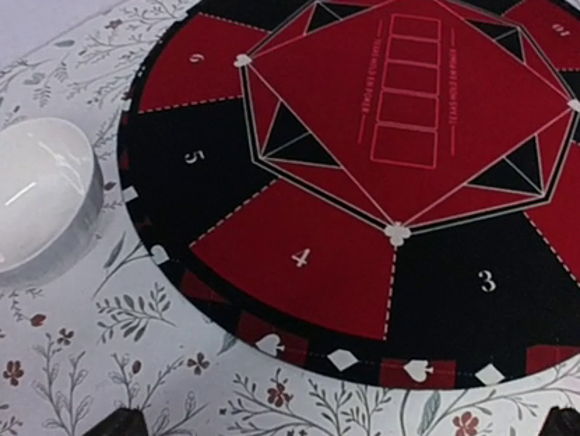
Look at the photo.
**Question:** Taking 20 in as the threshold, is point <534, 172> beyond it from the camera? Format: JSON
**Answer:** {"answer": false}

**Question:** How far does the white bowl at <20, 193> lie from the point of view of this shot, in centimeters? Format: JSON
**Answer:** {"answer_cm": 30.0}

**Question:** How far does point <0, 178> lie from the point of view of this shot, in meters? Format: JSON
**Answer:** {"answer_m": 0.292}

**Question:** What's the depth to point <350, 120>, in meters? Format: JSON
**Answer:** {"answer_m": 0.348}

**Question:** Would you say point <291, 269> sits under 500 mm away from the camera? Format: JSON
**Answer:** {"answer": true}

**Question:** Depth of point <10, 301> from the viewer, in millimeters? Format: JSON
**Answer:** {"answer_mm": 294}

